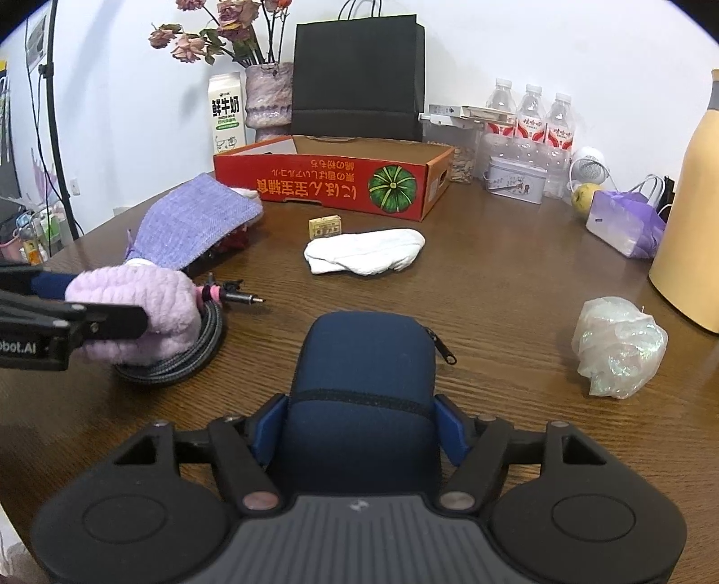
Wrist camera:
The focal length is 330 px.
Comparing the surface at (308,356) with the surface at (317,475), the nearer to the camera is the surface at (317,475).
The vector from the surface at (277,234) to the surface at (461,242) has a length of 19.8 centimetres.
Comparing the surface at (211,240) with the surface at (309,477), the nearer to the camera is the surface at (309,477).
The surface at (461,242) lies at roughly 33.8 centimetres from the camera.
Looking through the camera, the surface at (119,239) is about 36.7 centimetres away.
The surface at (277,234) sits 34.5 centimetres from the camera.
